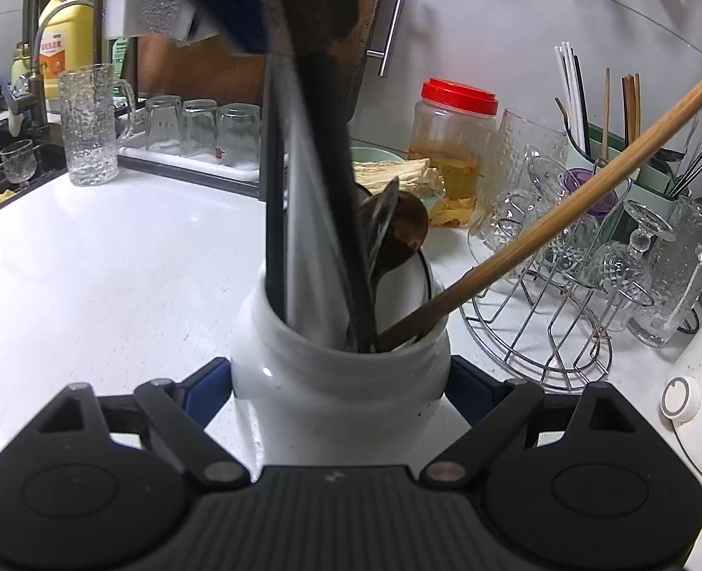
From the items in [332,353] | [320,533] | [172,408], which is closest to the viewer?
[320,533]

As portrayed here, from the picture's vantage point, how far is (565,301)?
0.315m

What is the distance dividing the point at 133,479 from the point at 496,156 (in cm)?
43.7

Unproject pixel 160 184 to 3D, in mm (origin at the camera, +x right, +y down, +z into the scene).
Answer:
(-238, -125, 418)

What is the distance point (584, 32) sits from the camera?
1.059 ft

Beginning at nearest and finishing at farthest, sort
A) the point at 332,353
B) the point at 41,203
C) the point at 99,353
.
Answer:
the point at 332,353
the point at 99,353
the point at 41,203

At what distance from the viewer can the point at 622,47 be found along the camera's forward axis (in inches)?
12.27

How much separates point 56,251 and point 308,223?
34.6 cm

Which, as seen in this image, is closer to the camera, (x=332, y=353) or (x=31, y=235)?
(x=332, y=353)

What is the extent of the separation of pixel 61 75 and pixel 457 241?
1.734ft

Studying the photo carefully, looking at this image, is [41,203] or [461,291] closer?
[461,291]

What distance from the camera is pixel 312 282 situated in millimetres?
90

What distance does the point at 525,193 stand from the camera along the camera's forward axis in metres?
0.290

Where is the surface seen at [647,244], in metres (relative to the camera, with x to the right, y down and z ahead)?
(0.256, -0.032, 0.251)

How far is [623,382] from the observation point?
273 millimetres

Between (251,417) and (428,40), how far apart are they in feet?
1.553

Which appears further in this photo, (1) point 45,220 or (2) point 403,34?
(2) point 403,34

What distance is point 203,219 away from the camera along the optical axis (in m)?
0.369

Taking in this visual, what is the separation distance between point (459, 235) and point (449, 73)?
211 mm

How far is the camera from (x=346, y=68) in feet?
1.290

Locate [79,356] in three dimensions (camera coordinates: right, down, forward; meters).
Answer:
(-0.186, 0.051, 0.209)

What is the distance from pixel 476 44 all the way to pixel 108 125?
48.0cm

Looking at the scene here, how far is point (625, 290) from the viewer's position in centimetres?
26.9
